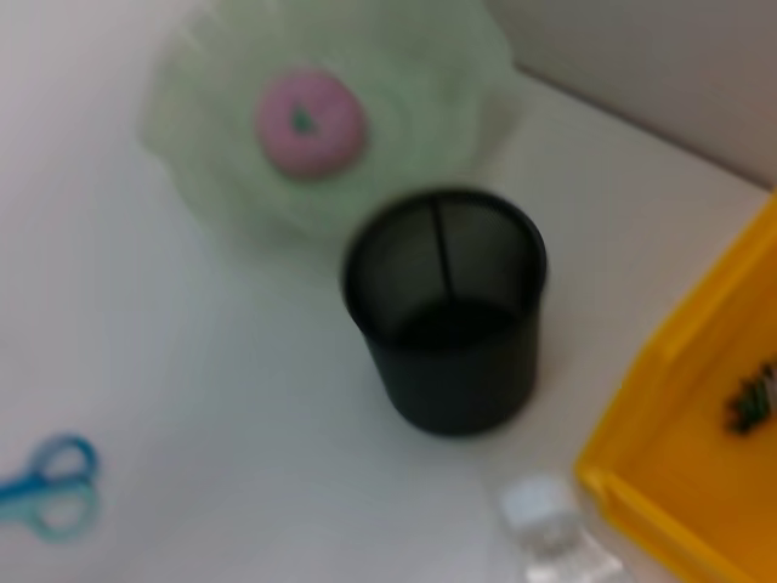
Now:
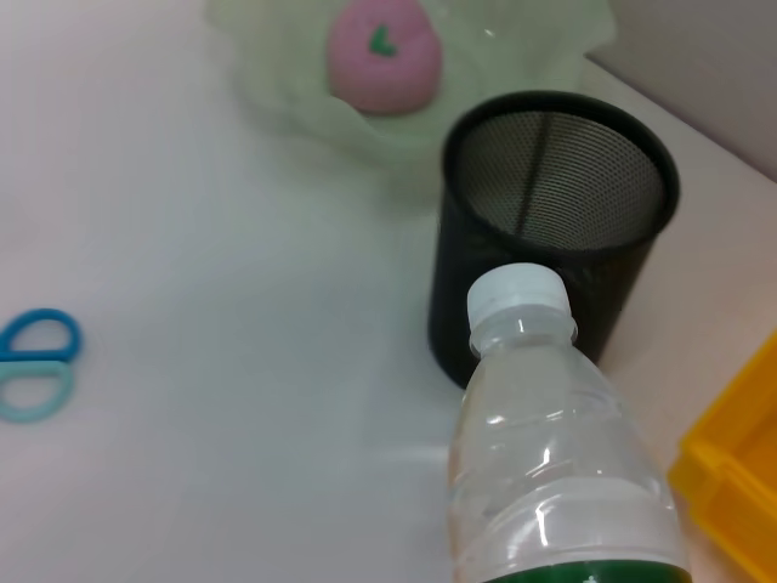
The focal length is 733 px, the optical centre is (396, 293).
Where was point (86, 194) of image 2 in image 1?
[77, 316]
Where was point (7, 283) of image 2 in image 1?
[27, 416]
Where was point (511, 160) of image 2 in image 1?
[416, 243]
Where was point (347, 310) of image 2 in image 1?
[314, 382]
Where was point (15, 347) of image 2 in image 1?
[44, 475]
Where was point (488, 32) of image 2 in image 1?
[407, 68]
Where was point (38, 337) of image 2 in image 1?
[60, 461]
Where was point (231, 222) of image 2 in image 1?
[203, 317]
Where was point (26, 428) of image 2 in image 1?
[66, 545]
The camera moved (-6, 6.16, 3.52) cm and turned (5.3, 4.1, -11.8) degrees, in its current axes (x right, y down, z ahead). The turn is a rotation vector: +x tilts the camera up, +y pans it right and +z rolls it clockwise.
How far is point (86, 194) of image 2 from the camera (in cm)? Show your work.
In image 1: (77, 316)
Lens distortion: small
Corrected for the turn = (77, 316) rotated by (-5.3, -4.1, 11.8) degrees = (7, 312)
Disparity in y = 312 - 194 = 118 px
Pixels from centre = 312 - 293 = 19 px
Depth = (focal length · move down - pixels from centre · move ahead) / disparity = (733 · 6.16 - 19 · 3.52) / 118 = (4515.28 - 66.88) / 118 = 4448.4 / 118 = 37.7 cm
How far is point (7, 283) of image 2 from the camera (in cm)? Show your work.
In image 1: (27, 416)
Lens distortion: small
Corrected for the turn = (27, 416) rotated by (-5.3, -4.1, 11.8) degrees = (-73, 404)
Disparity in y = 404 - 283 = 121 px
Pixels from centre = 404 - 293 = 111 px
Depth = (focal length · move down - pixels from centre · move ahead) / disparity = (733 · 6.16 - 111 · 3.52) / 121 = (4515.28 - 390.72) / 121 = 4124.56 / 121 = 34.1 cm
